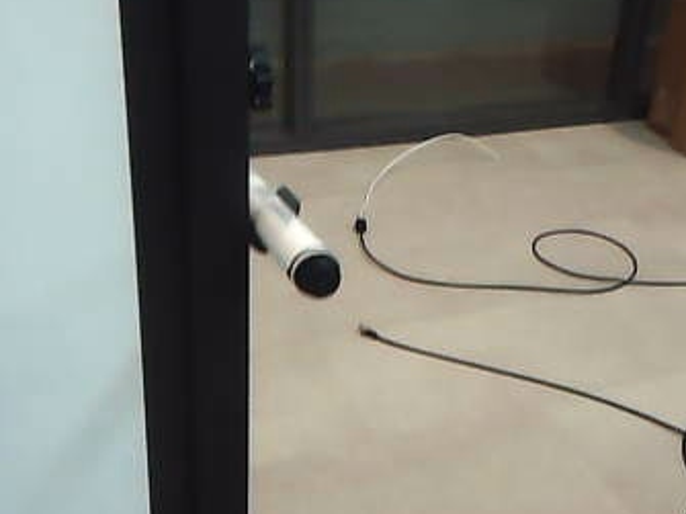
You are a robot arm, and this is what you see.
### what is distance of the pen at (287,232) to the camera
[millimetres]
302 mm

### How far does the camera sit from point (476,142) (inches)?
107.3 in

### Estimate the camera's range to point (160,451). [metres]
0.362 m

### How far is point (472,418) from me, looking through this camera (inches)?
61.4 in

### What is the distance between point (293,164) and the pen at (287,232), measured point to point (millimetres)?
2219 mm

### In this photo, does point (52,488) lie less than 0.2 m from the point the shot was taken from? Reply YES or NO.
NO

